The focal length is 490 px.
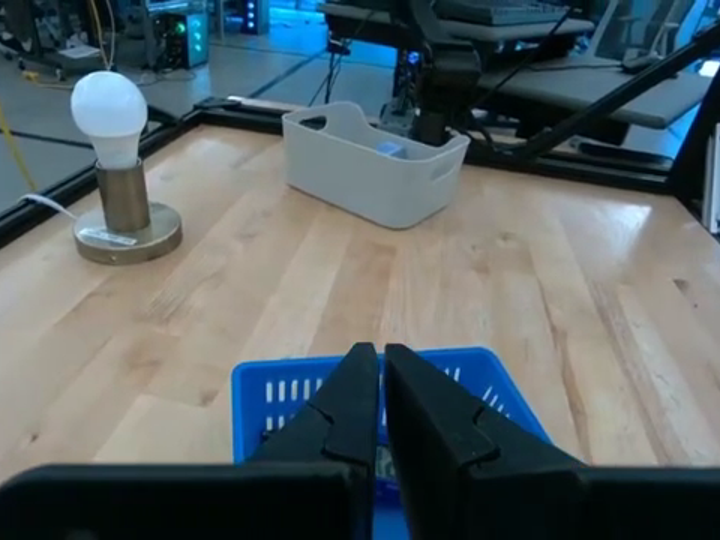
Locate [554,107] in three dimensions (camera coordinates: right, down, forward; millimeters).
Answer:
(359, -302, 924)

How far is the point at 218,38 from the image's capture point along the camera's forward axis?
17.330 feet

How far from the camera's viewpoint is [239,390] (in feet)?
0.807

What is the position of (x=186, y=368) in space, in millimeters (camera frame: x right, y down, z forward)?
(-120, 68, 330)

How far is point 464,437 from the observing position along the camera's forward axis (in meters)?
0.066

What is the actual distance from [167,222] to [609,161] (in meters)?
0.685

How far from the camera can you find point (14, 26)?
4.018 metres

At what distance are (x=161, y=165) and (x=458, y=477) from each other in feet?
2.107

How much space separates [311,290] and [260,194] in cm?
20.3

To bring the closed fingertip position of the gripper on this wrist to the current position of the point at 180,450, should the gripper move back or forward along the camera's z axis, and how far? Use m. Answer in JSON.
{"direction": "forward", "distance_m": 0.166}

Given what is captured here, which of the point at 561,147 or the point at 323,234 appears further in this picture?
the point at 561,147

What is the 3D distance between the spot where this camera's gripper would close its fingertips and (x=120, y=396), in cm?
25.7

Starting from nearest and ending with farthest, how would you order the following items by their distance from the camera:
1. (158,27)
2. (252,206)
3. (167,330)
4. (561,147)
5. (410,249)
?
(167,330) → (410,249) → (252,206) → (561,147) → (158,27)

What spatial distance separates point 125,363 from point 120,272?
0.119 meters

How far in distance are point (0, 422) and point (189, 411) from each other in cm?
11.0

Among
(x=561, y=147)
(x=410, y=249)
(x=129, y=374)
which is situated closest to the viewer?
(x=129, y=374)

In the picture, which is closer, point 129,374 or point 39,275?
point 129,374

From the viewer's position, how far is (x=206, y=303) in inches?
15.44

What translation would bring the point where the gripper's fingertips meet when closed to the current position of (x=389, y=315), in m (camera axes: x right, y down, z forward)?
(0.020, 0.018, 0.301)

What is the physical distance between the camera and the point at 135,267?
42.3 cm

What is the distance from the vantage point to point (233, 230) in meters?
0.502

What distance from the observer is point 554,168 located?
74.7 cm

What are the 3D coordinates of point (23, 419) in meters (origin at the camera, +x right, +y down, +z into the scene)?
(-0.203, 0.090, 0.278)

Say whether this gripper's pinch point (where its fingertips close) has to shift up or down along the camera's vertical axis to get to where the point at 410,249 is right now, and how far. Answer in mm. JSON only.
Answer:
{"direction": "up", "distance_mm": 41}

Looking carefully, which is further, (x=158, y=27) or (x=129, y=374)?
(x=158, y=27)

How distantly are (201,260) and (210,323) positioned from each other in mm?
94

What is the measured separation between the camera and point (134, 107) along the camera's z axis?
1.286 feet
